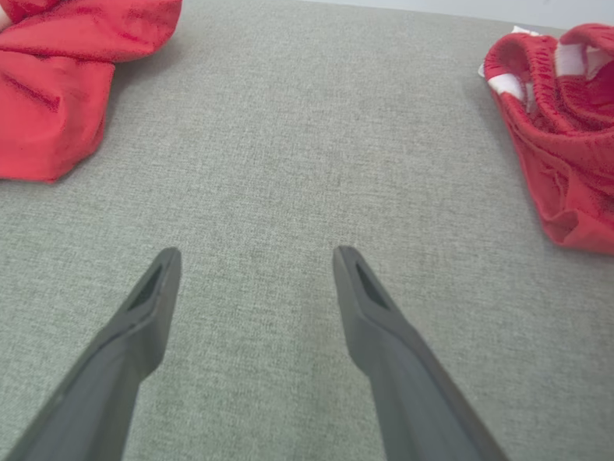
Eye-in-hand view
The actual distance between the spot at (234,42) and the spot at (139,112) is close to 11.4 cm.
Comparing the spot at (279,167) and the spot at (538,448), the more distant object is the spot at (279,167).
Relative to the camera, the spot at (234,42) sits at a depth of 29.9 cm.
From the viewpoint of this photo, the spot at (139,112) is 22.7 cm away.
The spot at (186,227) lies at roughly 17.7 cm from the camera.
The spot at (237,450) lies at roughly 13.0 cm from the camera.
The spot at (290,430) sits 13.5 cm from the camera.
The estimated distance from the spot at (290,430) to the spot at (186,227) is 10.0 cm.
